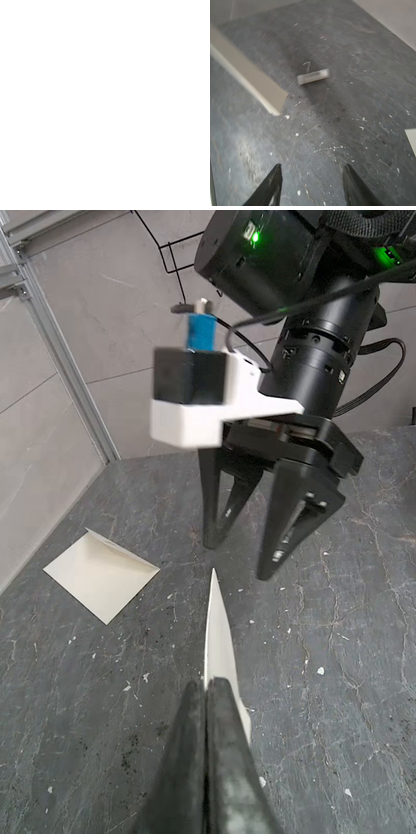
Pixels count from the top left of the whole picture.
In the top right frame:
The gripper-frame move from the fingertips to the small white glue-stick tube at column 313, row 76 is 6 millimeters right, 0 millimeters up and 273 millimeters forward.
